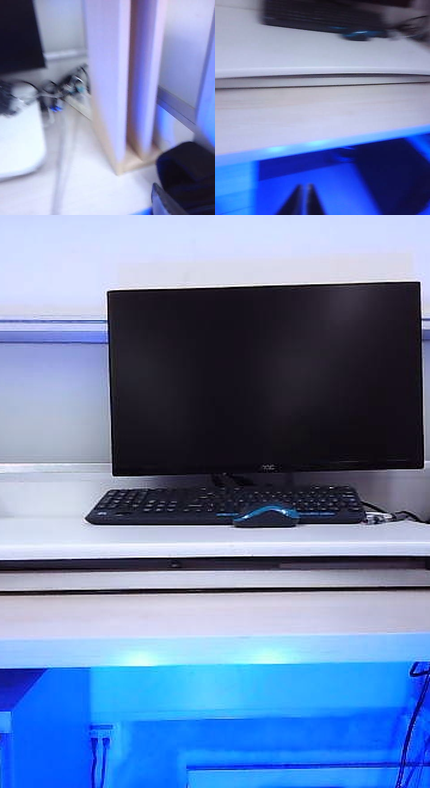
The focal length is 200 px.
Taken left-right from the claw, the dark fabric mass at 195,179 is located 159 mm right.
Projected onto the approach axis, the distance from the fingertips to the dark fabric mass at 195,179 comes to 145 mm.
